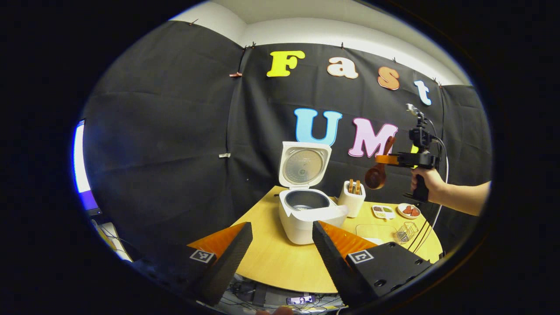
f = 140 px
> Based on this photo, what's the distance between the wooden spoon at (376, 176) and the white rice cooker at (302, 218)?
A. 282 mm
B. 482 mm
A. 282 mm
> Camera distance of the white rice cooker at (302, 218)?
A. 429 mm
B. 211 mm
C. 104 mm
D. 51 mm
A. 429 mm
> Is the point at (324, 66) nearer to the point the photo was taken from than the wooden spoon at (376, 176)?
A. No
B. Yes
A. No
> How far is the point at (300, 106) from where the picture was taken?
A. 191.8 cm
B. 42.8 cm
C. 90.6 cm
C. 90.6 cm
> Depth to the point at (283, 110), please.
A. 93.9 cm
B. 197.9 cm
A. 93.9 cm
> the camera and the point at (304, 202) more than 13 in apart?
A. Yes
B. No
A. Yes
